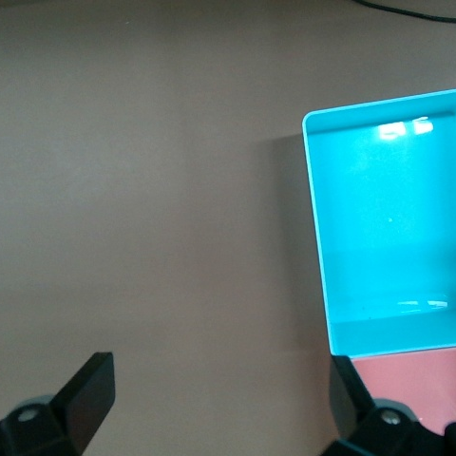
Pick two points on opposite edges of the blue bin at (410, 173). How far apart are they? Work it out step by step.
Real size ~ 31.9 cm
Edge pixels: (402, 98), (428, 348)
Size in the image = sqrt((428 - 402)**2 + (348 - 98)**2) = 251 px
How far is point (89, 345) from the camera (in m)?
0.61
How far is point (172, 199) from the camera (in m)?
0.57
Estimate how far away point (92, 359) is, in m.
0.14
